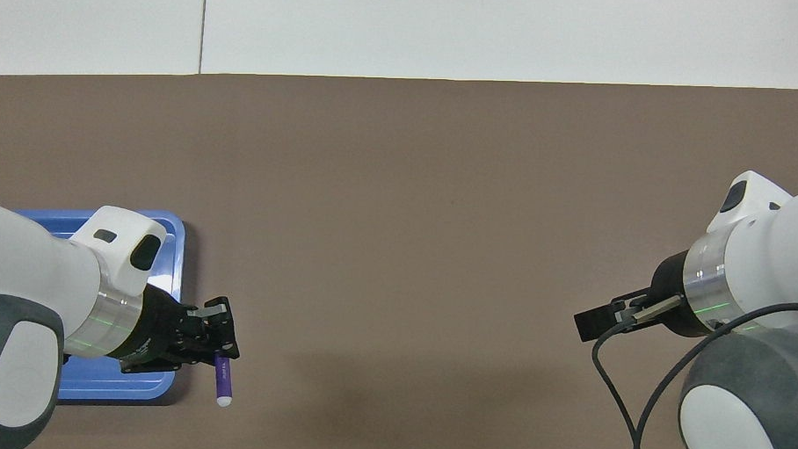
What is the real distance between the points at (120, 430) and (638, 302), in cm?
72.6
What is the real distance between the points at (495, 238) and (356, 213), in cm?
21.2
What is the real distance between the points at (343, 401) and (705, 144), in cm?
67.3
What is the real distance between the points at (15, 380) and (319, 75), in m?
0.679
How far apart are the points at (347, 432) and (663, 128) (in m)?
0.662
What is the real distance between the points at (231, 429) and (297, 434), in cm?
9.3
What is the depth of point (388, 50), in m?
0.938
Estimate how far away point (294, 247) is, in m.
0.895
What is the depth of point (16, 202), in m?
0.895
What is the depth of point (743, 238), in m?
0.421
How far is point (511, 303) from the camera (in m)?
0.887
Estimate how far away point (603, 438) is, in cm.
85.8
